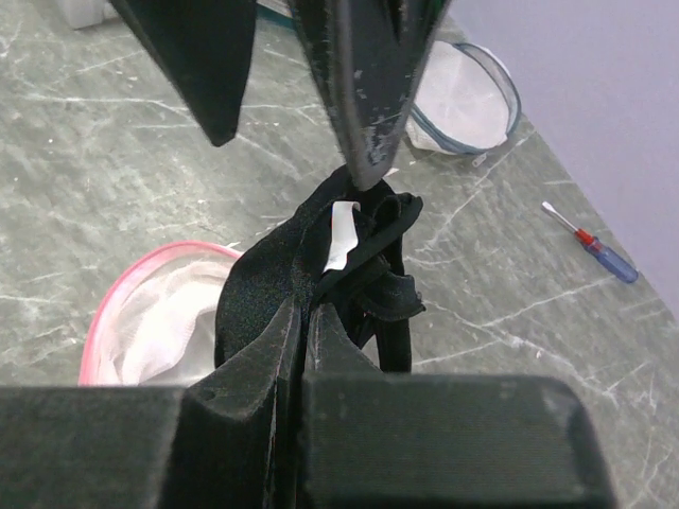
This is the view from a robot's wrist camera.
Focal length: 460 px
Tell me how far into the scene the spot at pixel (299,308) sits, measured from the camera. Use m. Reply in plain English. Looks like 0.133 m.
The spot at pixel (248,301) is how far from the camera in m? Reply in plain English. 0.175 m or so.
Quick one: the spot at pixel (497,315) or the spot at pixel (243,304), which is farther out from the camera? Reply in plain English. The spot at pixel (497,315) is deeper.
